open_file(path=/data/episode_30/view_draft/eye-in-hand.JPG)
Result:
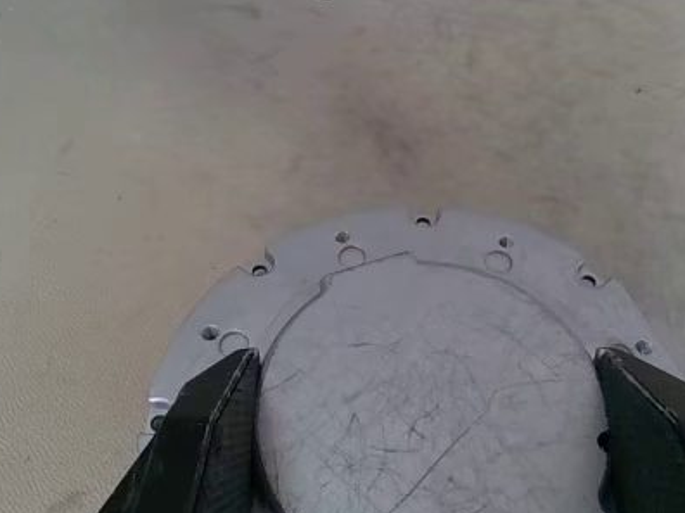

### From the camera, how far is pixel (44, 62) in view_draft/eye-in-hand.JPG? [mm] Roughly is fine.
205 millimetres

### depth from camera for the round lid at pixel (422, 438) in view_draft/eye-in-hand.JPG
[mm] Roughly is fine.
94 millimetres

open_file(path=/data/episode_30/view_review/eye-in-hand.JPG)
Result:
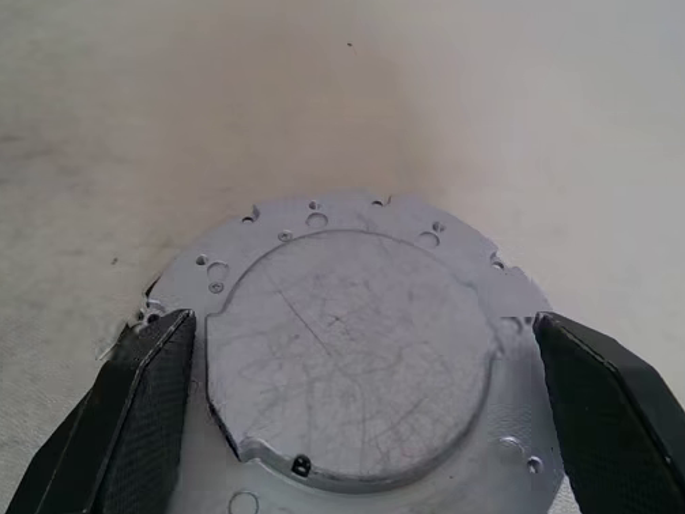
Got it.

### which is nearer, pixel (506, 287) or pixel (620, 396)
pixel (620, 396)

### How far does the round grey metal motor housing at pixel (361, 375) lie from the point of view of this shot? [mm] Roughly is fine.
95 millimetres

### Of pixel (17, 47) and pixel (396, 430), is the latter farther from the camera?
nope

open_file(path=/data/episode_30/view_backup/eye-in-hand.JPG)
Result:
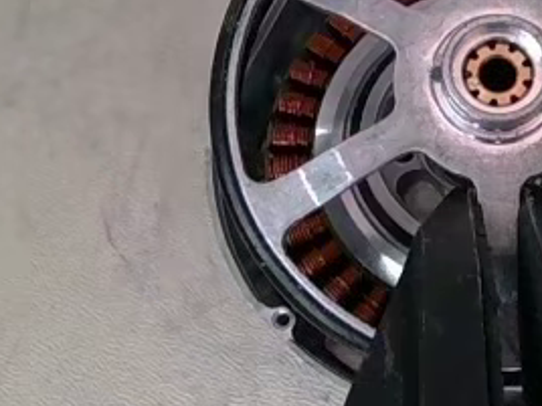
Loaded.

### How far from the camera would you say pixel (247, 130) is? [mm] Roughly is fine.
107 millimetres

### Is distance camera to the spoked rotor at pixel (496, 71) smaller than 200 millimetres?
yep

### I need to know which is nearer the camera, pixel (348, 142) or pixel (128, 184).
pixel (348, 142)

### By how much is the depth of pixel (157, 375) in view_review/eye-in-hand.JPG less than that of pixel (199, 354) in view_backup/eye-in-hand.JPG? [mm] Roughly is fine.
88 millimetres

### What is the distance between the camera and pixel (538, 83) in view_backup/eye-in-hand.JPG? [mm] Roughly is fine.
95 millimetres

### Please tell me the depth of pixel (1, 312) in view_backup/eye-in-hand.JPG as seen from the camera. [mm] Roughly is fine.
183 millimetres

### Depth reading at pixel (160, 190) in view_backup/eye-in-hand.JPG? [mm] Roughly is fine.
182 millimetres

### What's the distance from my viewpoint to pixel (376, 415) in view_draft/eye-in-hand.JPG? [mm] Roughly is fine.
97 millimetres

